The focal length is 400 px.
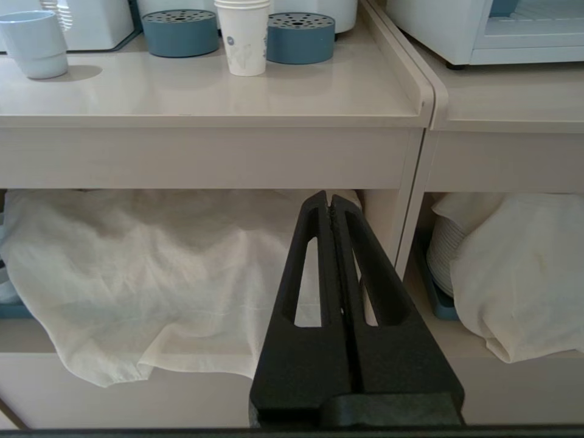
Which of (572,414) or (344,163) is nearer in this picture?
(344,163)

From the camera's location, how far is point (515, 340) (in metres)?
0.752

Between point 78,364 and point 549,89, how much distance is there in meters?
0.916

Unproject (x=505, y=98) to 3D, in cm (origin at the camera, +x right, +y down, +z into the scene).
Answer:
(27.0, -15.2, 49.8)

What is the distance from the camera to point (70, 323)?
2.544 feet

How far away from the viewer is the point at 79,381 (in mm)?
832

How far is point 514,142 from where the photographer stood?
467mm

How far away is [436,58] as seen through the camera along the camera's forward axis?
2.031 ft

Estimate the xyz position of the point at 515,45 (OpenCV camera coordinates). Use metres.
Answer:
(0.311, -0.241, 0.548)

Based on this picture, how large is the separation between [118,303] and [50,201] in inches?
9.84

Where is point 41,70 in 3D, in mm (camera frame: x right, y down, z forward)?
(-346, -205, 549)

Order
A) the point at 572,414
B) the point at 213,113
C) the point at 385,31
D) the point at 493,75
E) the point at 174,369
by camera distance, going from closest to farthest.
the point at 213,113
the point at 493,75
the point at 385,31
the point at 174,369
the point at 572,414

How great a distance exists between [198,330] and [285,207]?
29.3cm

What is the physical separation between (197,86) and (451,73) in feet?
1.164

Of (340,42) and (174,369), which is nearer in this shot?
(340,42)

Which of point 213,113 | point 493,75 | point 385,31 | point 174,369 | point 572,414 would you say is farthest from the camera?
point 572,414

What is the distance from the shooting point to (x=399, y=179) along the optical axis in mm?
514

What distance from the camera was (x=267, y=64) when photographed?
1.978ft

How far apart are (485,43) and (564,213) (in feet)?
1.083

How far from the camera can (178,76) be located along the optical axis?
22.25 inches

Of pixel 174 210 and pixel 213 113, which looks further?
pixel 174 210

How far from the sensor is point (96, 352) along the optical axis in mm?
772

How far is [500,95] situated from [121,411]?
98.2 cm
